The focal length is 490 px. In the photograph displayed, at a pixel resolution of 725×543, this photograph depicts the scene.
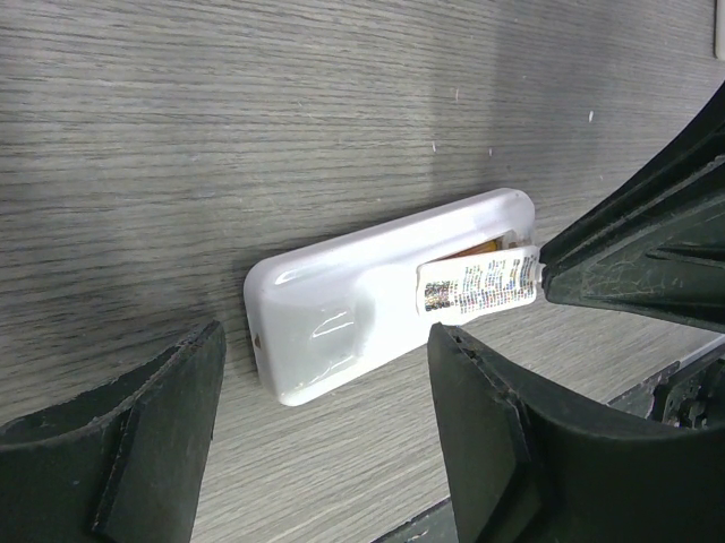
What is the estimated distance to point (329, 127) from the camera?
16.0cm

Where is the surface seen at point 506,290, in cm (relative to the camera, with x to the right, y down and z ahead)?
(5.4, 0.7, 18.6)

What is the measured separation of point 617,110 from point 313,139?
0.197 metres

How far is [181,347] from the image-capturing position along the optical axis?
0.390 feet

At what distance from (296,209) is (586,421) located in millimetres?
110

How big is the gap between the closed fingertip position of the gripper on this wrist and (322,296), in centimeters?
1.1

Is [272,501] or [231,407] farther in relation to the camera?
[272,501]

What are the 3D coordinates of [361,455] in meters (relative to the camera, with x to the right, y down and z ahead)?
(-0.001, 0.077, 0.205)

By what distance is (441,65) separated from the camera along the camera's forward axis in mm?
185

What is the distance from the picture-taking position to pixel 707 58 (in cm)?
32.6

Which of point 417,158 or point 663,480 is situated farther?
point 417,158

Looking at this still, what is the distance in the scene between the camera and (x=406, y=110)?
7.03 inches

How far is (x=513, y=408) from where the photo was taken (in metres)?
0.085

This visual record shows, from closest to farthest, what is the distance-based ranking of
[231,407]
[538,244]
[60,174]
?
[60,174] → [231,407] → [538,244]

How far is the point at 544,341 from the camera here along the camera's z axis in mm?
278

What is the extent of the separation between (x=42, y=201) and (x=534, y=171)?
0.202 meters

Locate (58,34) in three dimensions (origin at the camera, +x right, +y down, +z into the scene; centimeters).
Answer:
(-7.1, -5.5, 11.0)

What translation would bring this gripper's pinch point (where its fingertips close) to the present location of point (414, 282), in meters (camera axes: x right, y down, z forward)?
(0.027, -0.015, 0.019)

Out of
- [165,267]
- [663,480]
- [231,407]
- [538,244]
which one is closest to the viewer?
[663,480]

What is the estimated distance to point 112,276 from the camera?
129 mm

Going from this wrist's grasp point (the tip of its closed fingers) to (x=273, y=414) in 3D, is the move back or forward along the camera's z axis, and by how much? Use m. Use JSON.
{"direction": "forward", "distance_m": 0.023}

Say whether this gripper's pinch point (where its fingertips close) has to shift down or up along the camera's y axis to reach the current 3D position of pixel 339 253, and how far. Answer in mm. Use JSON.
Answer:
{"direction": "up", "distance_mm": 24}

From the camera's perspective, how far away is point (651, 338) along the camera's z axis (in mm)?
376

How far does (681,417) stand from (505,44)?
383 millimetres

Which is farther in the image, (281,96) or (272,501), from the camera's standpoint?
(272,501)

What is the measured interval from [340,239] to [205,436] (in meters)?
0.072

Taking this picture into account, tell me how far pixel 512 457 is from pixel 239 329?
98 millimetres
